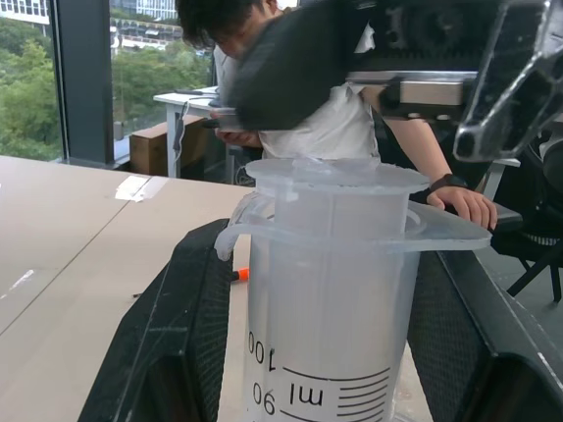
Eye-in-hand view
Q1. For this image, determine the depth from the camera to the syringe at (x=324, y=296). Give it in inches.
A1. The camera is 3.0 in from the syringe at (x=324, y=296).

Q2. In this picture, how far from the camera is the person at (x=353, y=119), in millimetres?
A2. 953 mm, roughly.

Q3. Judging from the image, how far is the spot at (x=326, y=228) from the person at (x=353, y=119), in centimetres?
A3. They're about 92.3 cm apart.

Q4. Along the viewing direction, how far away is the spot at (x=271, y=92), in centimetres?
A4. About 9.3 cm.

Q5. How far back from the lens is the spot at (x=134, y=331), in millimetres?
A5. I'd say 63 mm.

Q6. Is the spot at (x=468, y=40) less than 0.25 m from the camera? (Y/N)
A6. Y

